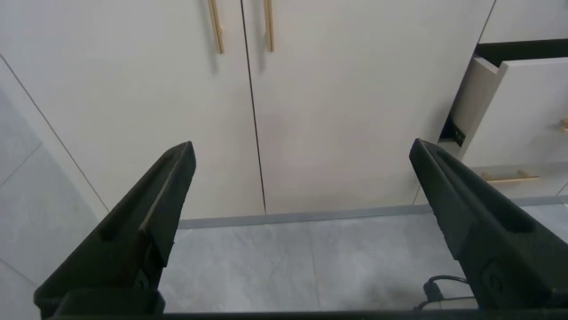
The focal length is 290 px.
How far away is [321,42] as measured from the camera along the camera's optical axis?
46.9cm

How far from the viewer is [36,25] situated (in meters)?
0.416

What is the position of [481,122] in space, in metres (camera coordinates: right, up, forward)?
(0.359, 0.076, 0.511)

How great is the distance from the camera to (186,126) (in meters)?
0.552

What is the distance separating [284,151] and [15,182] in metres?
0.490

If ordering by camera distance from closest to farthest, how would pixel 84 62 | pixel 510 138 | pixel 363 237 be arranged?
pixel 84 62, pixel 510 138, pixel 363 237

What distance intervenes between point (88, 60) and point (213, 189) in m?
0.349

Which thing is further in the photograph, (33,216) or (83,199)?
(83,199)

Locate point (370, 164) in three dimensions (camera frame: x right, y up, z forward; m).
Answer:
(0.203, -0.002, 0.666)

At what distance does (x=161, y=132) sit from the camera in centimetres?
55.6

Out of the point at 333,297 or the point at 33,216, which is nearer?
the point at 33,216

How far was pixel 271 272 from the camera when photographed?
0.751 metres

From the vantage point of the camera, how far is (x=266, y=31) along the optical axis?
0.443m

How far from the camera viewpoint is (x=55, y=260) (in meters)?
0.567

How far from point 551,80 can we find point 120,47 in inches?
27.46

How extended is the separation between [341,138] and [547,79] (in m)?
0.352

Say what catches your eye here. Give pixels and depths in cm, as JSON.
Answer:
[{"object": "cabinet doors", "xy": [257, 98], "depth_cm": 52.5}]

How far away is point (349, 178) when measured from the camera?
68.9 cm
